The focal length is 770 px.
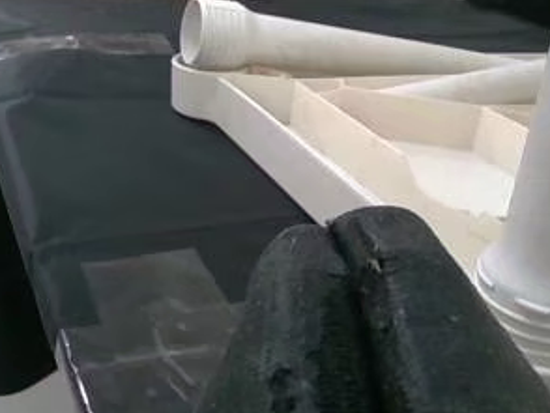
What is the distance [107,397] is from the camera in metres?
0.290

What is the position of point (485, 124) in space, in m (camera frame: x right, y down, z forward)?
(0.144, -0.057, 0.512)

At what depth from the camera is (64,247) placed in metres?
0.381

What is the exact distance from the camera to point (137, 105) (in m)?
0.560

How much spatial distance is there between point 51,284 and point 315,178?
14.8cm

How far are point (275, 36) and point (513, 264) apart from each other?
1.111ft

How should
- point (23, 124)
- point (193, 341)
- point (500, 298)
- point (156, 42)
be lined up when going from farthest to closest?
point (156, 42)
point (23, 124)
point (193, 341)
point (500, 298)

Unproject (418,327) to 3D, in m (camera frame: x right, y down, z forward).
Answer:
(0.014, 0.011, 0.073)

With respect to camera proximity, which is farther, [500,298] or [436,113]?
[436,113]

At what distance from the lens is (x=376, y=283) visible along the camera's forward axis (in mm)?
80

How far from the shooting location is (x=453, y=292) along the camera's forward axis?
79 mm

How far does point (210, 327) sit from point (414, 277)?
0.258 m

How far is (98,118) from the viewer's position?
1.744 feet

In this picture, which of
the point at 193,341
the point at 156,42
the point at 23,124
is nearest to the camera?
the point at 193,341

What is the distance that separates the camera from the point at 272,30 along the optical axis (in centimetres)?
53.8

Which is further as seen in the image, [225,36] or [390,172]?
[225,36]

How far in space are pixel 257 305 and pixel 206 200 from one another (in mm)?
355

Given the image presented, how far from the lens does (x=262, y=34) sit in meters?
0.535

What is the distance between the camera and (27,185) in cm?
44.0

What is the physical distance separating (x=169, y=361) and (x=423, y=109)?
28.3 cm

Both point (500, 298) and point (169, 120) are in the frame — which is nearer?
point (500, 298)

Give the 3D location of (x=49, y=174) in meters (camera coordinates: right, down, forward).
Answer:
(-0.131, -0.019, 0.452)

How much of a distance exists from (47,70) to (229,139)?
0.579 feet
